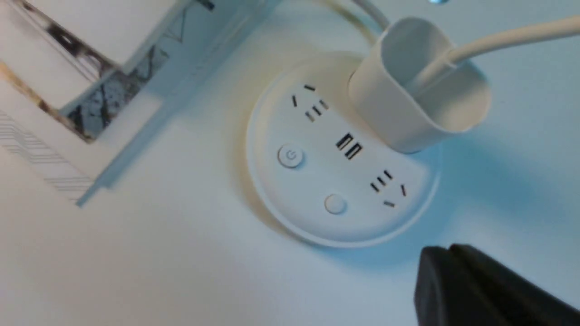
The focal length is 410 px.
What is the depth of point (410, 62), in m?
0.230
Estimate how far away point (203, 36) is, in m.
0.284
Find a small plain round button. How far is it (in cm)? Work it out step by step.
Pixel: (291, 155)
Endpoints: (278, 156), (303, 156)
Size in pixels = 303 - 278 = 25 px
Actual size ~ 1.6 cm
Depth = focal length * actual size / size in pixels = 410 * 1.6 / 25 = 26.2 cm
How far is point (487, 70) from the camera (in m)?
0.320
